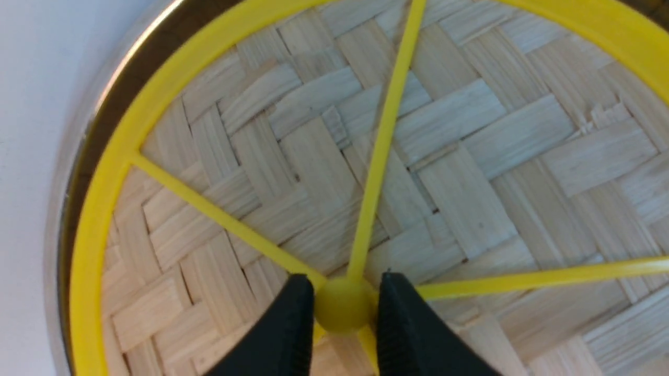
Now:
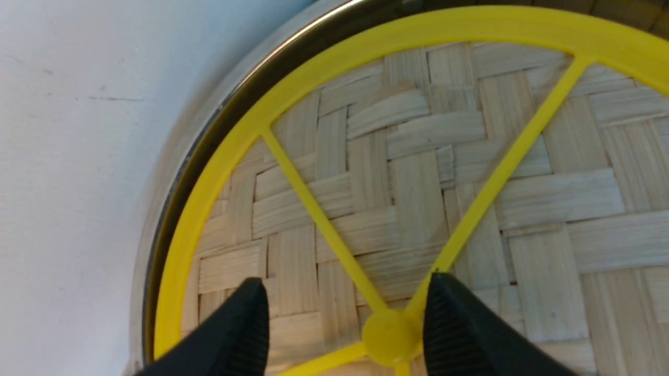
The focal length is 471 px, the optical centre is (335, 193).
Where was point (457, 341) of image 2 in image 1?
on the gripper
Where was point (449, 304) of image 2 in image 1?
on the gripper
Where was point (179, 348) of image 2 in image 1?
on the gripper
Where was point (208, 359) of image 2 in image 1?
on the gripper
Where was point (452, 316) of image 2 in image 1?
on the gripper
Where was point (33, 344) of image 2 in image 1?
out of view
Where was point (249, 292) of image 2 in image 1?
on the gripper
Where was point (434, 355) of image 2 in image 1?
on the gripper
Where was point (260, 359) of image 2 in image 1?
on the gripper
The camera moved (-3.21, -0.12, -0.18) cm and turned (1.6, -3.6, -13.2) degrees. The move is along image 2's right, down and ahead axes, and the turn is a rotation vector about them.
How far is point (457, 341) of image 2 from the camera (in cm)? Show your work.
Match in image 1: it moves with the camera, so can't triangulate
Estimated depth ~ 9.3 cm
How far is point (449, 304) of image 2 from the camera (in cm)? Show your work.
Match in image 1: it moves with the camera, so can't triangulate
Estimated depth ~ 9.9 cm
